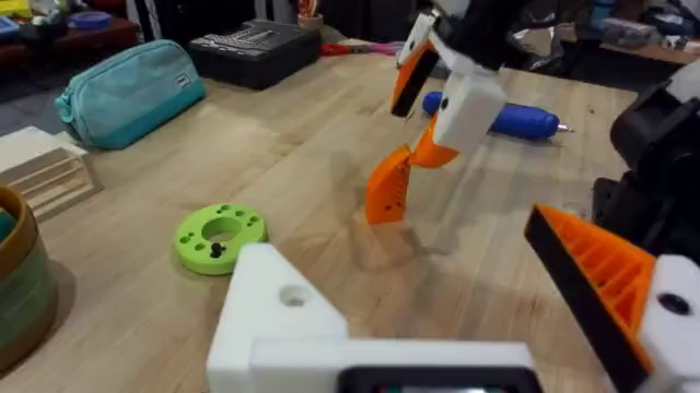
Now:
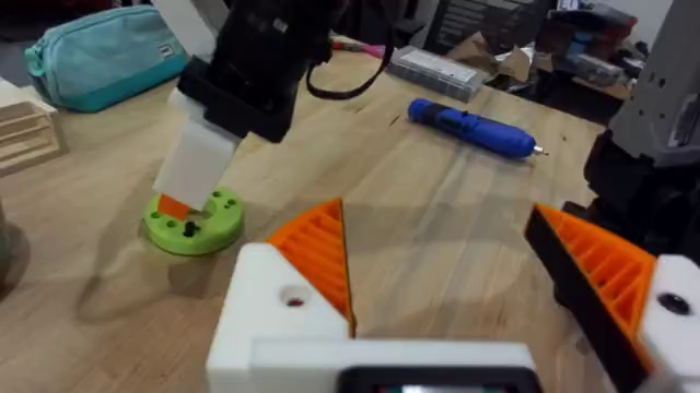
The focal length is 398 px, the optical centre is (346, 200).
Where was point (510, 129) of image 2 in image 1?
[531, 110]
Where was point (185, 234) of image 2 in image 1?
[212, 255]
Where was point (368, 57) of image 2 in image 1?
[380, 56]
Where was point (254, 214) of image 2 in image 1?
[277, 229]
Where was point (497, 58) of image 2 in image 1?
[515, 36]
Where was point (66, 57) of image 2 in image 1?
[91, 100]
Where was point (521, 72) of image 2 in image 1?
[542, 47]
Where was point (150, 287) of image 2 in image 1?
[185, 309]
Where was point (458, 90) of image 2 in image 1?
hidden
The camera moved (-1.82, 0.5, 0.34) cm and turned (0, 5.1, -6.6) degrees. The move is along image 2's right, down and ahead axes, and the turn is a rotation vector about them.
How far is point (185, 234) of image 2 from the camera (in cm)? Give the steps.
Match in image 1: (212, 255)
Lens distortion: small
Without the rotation = (212, 255) rotated by (0, -5.1, 6.6) degrees = (166, 239)
Disparity in x = 166 − 185 = -19 px
Pixels from centre = 166 − 346 = -180 px
Depth = (focal length × move right − pixels from centre × move ahead) ÷ disparity = (398 × (-1.82) − (-180) × 0.34) ÷ (-19) = (-724.36 − (-61.2)) ÷ (-19) = -663.16 ÷ (-19) = 34.9 cm
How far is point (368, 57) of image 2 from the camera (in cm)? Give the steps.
Match in image 1: (380, 56)
Lens distortion: small
Without the rotation = (380, 56) rotated by (0, -5.1, 6.6) degrees = (361, 60)
Disparity in x = 361 − 368 = -7 px, too small to triangulate
Depth by eye ≈ 89.2 cm
